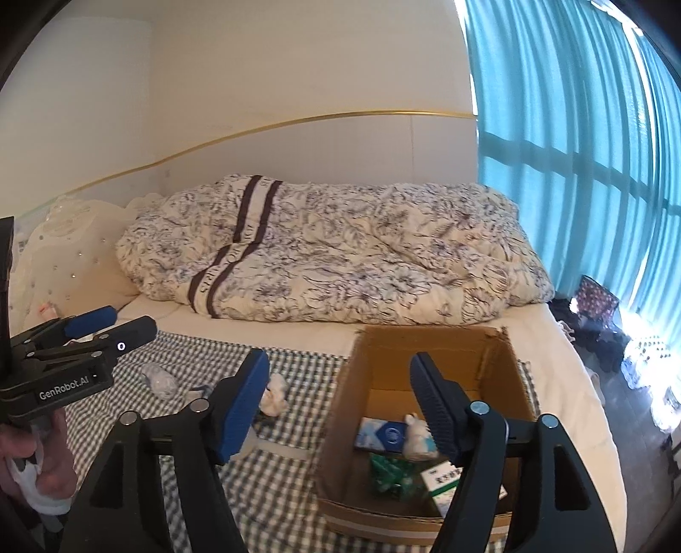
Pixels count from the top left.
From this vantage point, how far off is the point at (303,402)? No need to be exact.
About 45 cm

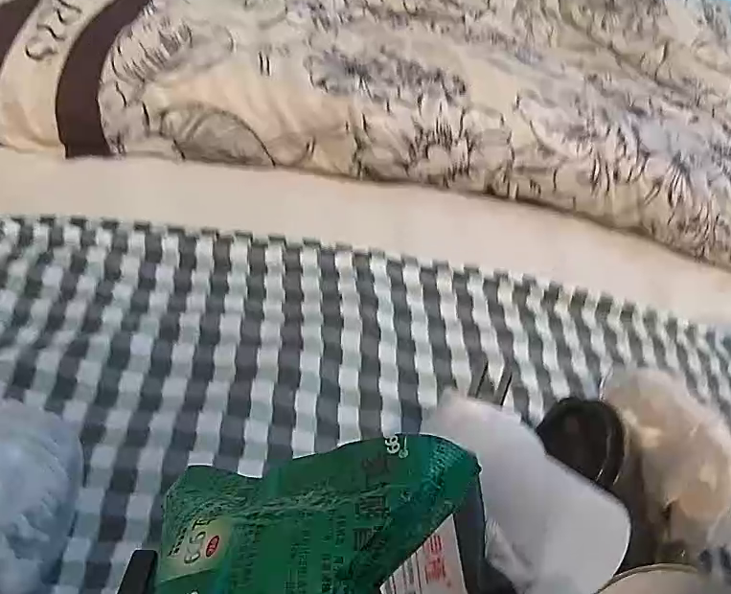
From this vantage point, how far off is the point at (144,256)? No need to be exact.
About 29 cm

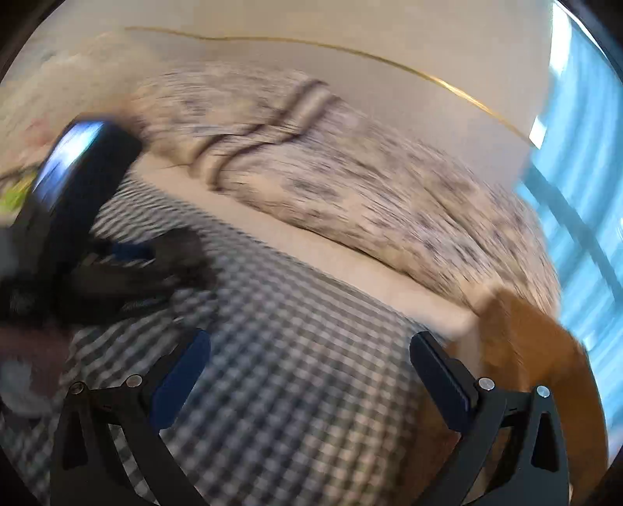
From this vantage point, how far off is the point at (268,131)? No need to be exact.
About 64 cm

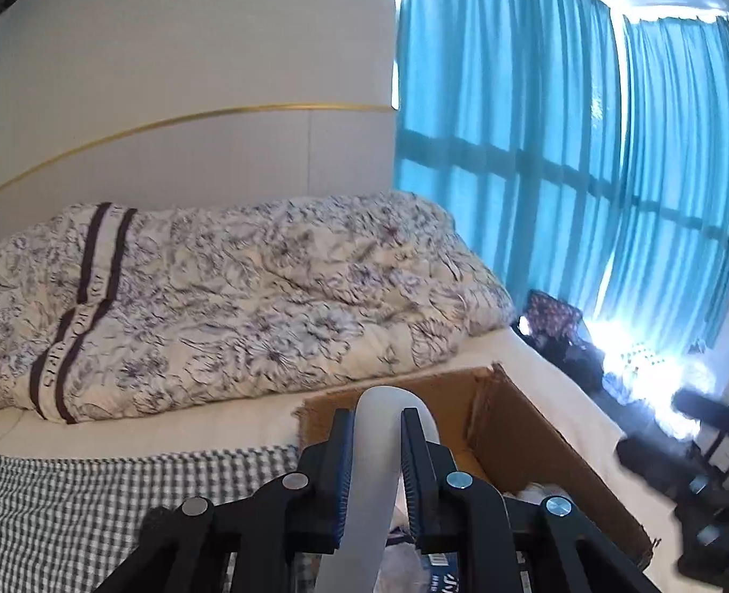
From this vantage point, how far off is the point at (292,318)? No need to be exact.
About 60 cm

